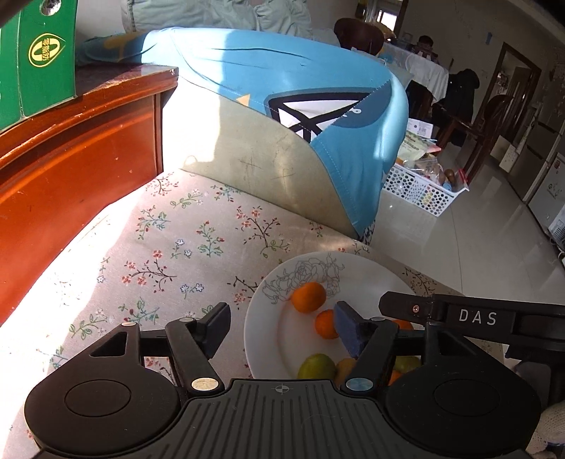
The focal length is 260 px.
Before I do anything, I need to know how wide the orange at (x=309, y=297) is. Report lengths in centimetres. about 3.4 cm
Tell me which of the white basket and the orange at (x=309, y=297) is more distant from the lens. the white basket
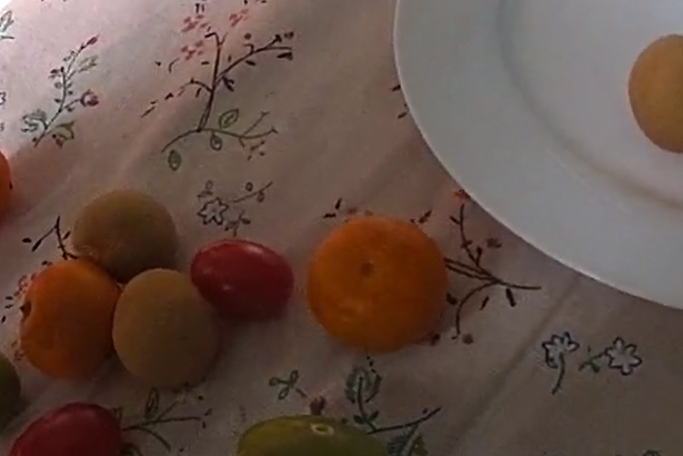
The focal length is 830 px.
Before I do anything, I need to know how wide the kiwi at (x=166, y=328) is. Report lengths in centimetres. about 2.7 cm
